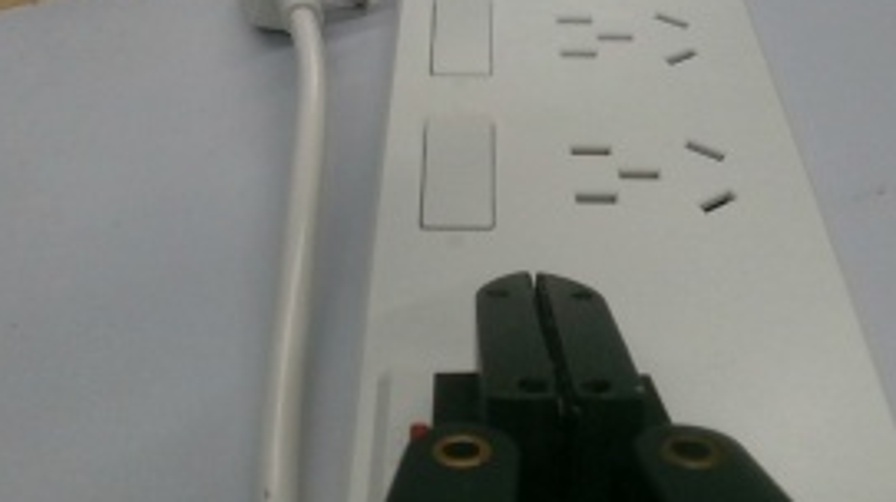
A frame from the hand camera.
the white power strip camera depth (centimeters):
14
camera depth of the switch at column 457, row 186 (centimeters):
14
